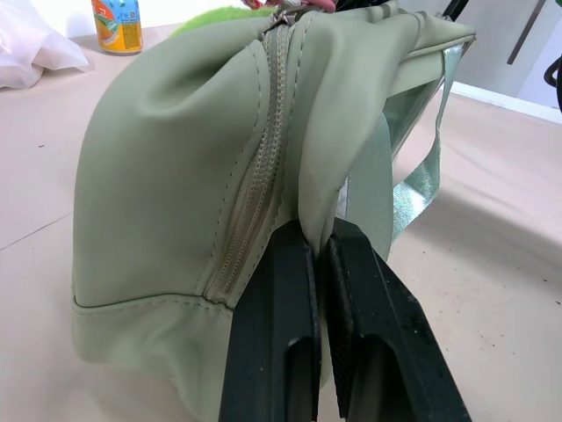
distance from camera to the point at (232, 276) - 103 mm
camera depth of the point at (33, 362) - 152 mm
the point at (322, 126) camera distance - 77 mm
the point at (539, 308) minus the point at (152, 113) depth - 140 mm
the point at (264, 221) camera distance - 95 mm
distance from the point at (33, 362) to the point at (333, 245) - 158 mm
distance between the point at (322, 126) and the point at (152, 113) - 42 mm
